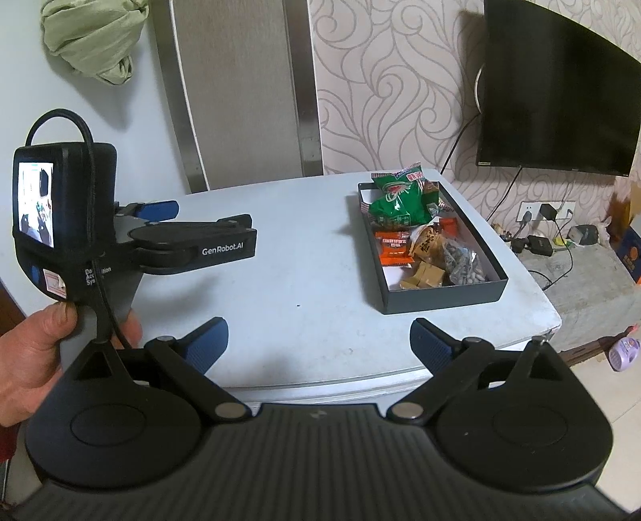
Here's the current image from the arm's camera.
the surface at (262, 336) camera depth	14 inches
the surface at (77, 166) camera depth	4 inches
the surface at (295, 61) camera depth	24 inches
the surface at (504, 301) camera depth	14 inches
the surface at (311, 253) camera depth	19 inches
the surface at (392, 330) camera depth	14 inches
